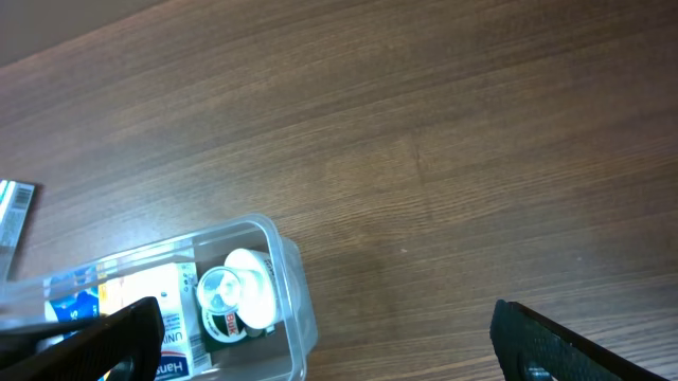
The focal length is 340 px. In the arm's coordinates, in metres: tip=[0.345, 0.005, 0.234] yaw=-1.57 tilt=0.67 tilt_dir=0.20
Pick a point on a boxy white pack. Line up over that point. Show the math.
Boxy white pack: at (165, 282)
Going straight down, the gripper lands at: (377, 283)
Error right in the picture ≈ -0.198 m
Error up in the picture ≈ 0.000 m
Picture right, in the arm's axes = (cos(yaw), sin(yaw)) = (cos(-1.57), sin(-1.57)) = (0.001, -1.000)
Picture up, in the arm's axes = (-sin(yaw), cos(yaw)) = (1.000, 0.001)
Move = error right * picture right + error up * picture up = -0.198 * (0.001, -1.000) + 0.000 * (1.000, 0.001) = (0.000, 0.198) m
Target = tip + move = (0.345, 0.005) + (0.000, 0.198) = (0.345, 0.203) m
Length of the move = sqrt(0.000^2 + 0.198^2) = 0.198 m
Lined up already (within 0.02 m)? 0.198 >= 0.02, so no
